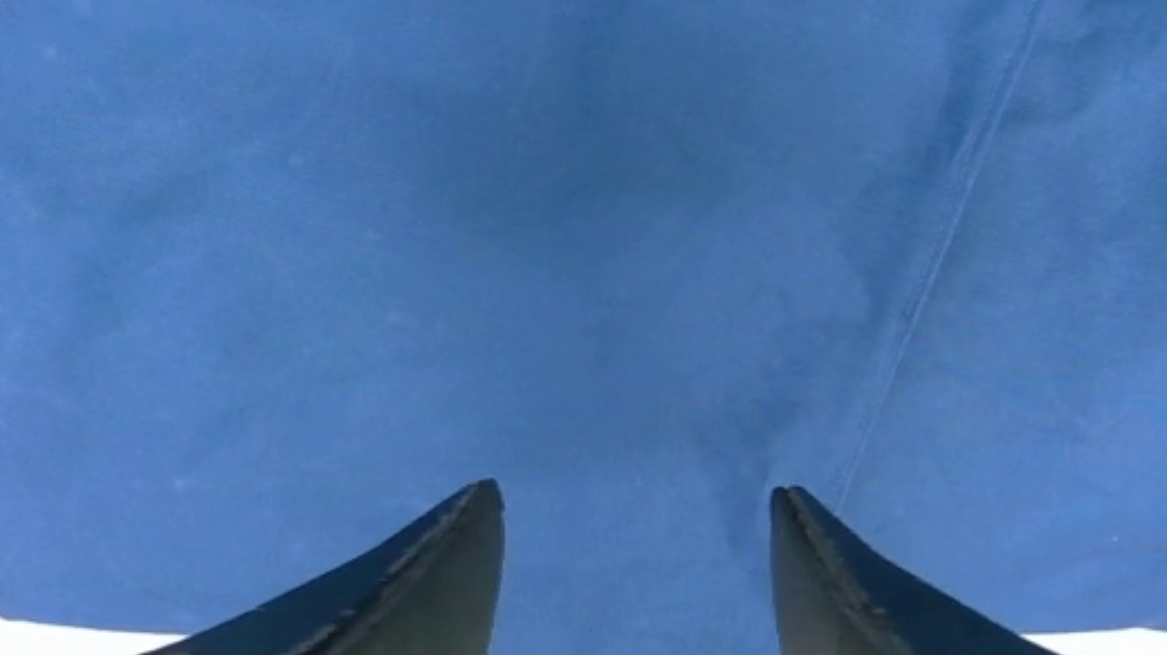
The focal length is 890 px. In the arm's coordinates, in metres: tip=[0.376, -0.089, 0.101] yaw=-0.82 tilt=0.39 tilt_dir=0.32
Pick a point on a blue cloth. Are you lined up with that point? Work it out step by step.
Blue cloth: pixel (517, 189)
Going straight down, the gripper lands at: (599, 305)
Offset right in the image: about -0.018 m
Offset up in the image: about 0.031 m
Image right, in the arm's axes = (cos(yaw), sin(yaw)) = (cos(-0.82), sin(-0.82)) = (0.682, -0.731)
Image up, in the arm's axes = (-sin(yaw), cos(yaw)) = (0.731, 0.682)
Move = offset right * image right + offset up * image up = -0.018 * (0.682, -0.731) + 0.031 * (0.731, 0.682) = (0.010, 0.034) m
New position = tip + move = (0.376, -0.089) + (0.010, 0.034) = (0.386, -0.055) m
Length of the move = sqrt(0.010^2 + 0.034^2) = 0.035 m
Lined up (within 0.02 m)? 0.035 >= 0.02, so no
